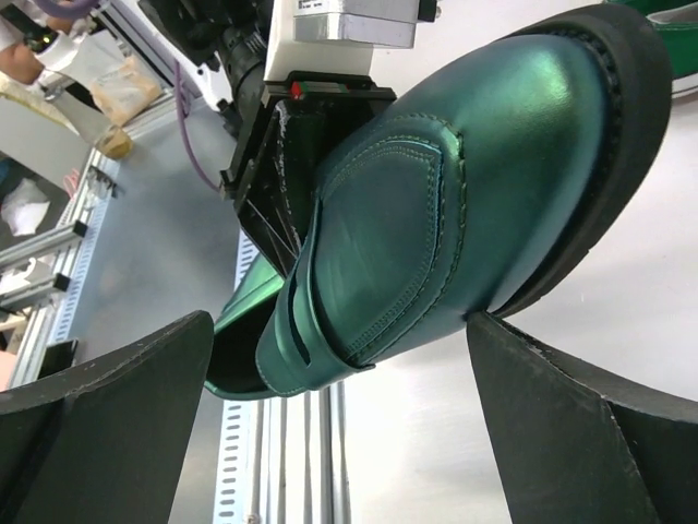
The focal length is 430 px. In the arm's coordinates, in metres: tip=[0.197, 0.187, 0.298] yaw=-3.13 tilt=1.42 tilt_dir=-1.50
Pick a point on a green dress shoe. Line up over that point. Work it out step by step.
Green dress shoe: at (461, 202)
Spot straight below the gripper: (357, 341)
Error right in the image ~ 0.050 m
Error up in the image ~ 0.015 m
Image right, in the arm's axes = (cos(yaw), sin(yaw)) = (cos(-3.13), sin(-3.13)) = (-1.000, -0.012)
Image up, in the arm's axes = (-sin(yaw), cos(yaw)) = (0.012, -1.000)
Move = error right * image right + error up * image up = 0.050 * (-1.000, -0.012) + 0.015 * (0.012, -1.000) = (-0.050, -0.016) m
Target = tip + move = (0.197, 0.187) + (-0.050, -0.016) = (0.147, 0.171) m
Length of the move = sqrt((-0.050)**2 + (-0.016)**2) = 0.052 m
Already lined up (within 0.02 m)? 0.052 >= 0.02, so no
